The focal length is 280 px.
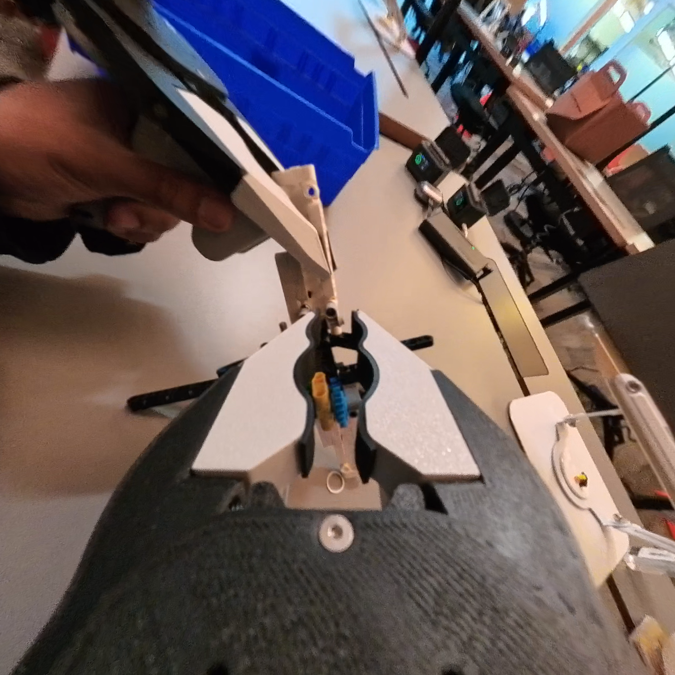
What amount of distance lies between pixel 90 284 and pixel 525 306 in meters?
0.679

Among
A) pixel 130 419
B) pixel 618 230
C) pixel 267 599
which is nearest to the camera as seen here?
pixel 267 599

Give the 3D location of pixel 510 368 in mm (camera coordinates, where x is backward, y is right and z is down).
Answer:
(-453, 276, 50)

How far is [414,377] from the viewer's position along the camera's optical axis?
0.091 m

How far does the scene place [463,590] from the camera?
4.3 centimetres

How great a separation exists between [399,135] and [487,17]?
2.408 meters

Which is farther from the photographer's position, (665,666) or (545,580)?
(665,666)

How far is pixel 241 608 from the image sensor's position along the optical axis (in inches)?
1.64

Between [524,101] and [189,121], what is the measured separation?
2243mm

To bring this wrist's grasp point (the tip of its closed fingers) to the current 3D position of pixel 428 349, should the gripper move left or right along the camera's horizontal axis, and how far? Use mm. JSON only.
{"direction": "right", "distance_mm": 120}

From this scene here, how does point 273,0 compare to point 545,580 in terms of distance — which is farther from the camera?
point 273,0

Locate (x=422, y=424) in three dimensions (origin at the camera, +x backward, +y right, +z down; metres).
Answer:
(-0.075, 0.022, 0.023)

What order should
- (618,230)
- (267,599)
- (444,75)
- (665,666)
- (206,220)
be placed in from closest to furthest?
(267,599) < (206,220) < (665,666) < (618,230) < (444,75)

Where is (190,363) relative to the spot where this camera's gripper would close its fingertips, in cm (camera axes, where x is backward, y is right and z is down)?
(-7.3, -11.7, 3.5)

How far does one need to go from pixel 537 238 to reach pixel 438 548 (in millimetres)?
1980

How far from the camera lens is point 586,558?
34.9 centimetres

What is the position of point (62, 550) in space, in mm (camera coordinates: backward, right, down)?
(-155, -150, 116)

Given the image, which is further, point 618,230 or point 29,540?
point 618,230

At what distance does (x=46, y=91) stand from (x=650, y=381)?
495 mm

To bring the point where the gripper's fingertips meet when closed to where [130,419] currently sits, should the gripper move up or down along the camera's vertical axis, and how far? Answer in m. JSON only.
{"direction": "down", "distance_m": 0.070}

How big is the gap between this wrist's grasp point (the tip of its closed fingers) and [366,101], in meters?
0.406

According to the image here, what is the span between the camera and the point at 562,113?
159.9 centimetres

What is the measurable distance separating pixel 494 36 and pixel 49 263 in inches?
119.86

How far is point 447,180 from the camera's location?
0.660 meters

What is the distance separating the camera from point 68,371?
0.613 feet

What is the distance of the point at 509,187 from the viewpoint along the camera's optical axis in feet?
5.487

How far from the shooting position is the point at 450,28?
2086mm
